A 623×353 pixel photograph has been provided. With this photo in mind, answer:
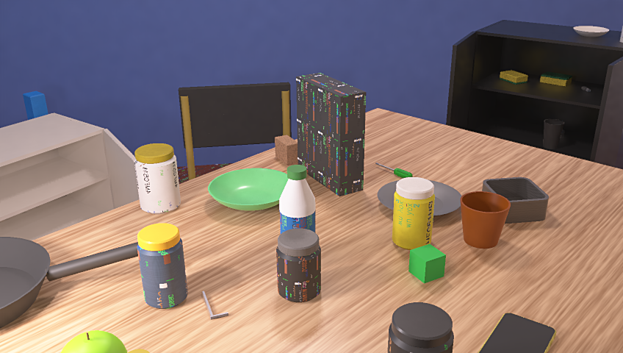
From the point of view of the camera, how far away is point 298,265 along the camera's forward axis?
87.5cm

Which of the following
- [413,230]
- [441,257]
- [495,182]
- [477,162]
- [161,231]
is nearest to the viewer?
[161,231]

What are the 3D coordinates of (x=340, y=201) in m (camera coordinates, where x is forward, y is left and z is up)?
(1.217, -0.058, -0.049)

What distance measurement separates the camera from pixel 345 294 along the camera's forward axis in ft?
3.041

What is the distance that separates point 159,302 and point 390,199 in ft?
1.672

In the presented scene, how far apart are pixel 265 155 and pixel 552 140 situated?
4.290ft

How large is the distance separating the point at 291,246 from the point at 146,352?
0.288m

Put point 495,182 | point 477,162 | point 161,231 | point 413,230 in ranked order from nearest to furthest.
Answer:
point 161,231 → point 413,230 → point 495,182 → point 477,162

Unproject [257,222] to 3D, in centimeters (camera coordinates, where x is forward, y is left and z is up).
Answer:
(113.8, 10.1, -8.6)

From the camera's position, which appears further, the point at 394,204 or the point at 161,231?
the point at 394,204

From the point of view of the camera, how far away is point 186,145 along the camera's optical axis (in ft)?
7.707

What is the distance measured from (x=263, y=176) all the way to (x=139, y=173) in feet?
0.855

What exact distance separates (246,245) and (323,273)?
15.9cm

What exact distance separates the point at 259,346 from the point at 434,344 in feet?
0.822

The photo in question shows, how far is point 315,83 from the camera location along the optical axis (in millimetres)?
1232

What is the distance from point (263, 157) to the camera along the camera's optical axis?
1.428m

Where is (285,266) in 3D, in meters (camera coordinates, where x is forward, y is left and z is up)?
(0.883, 0.038, -0.130)

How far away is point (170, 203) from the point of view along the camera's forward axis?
1167mm

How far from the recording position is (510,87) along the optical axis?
2.322m

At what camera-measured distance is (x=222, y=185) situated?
49.00 inches

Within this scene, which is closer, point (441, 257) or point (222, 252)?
point (441, 257)

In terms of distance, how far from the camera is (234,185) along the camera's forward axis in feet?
4.133
